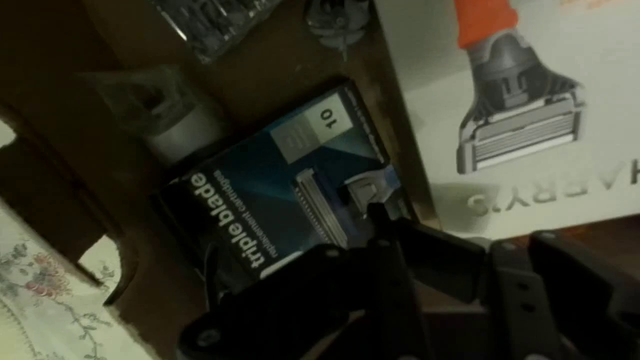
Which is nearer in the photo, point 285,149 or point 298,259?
point 298,259

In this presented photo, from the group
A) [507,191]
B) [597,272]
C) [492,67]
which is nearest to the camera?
[597,272]

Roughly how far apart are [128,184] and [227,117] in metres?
0.059

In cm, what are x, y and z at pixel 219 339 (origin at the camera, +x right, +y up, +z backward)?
(-2.3, -3.6, -8.4)

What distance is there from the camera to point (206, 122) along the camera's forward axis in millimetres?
183

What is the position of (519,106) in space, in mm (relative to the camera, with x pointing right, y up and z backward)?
(82, 31, -152)

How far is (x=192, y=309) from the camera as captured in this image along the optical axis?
180mm

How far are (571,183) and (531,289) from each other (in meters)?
0.100

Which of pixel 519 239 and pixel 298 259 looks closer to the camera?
pixel 298 259

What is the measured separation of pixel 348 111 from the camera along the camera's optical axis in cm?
17.6

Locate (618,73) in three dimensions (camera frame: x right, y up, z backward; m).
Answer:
(0.114, 0.042, -0.141)

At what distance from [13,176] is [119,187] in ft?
0.126

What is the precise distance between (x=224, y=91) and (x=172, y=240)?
0.267 feet

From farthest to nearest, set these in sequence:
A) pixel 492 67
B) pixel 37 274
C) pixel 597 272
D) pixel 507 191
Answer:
pixel 37 274
pixel 507 191
pixel 492 67
pixel 597 272

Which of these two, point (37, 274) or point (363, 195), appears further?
point (37, 274)

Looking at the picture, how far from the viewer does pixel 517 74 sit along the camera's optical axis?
0.479 ft

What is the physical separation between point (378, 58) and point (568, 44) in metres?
0.076

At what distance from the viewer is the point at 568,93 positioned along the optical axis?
5.79 inches

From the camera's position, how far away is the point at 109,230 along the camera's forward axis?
0.525 ft

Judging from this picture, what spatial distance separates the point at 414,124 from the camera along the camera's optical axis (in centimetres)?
16.2

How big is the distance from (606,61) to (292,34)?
13.1 centimetres

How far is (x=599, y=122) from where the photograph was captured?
15.1cm

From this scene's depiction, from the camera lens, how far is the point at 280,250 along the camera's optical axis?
7.48 inches
